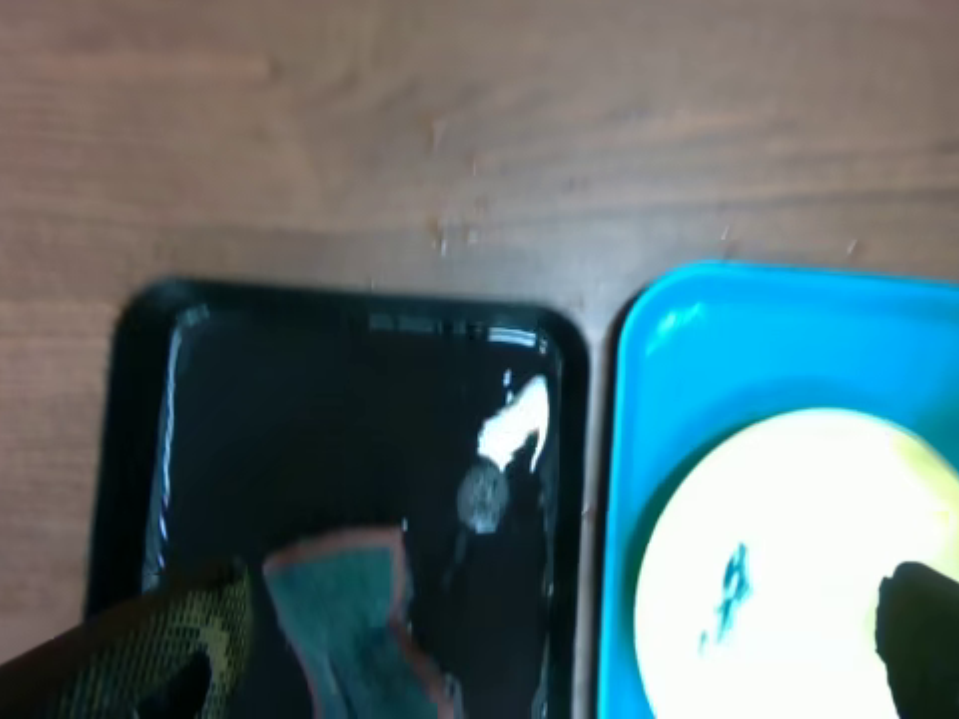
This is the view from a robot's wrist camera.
Question: To find the black tray at pixel (230, 466) in a copy of this photo rotated 180 degrees, should you look on the left or right?
Answer: right

Question: Gust hitting the blue plate at pixel (754, 342) on its centre-facing side: would it move left or right in the photo?
Answer: right

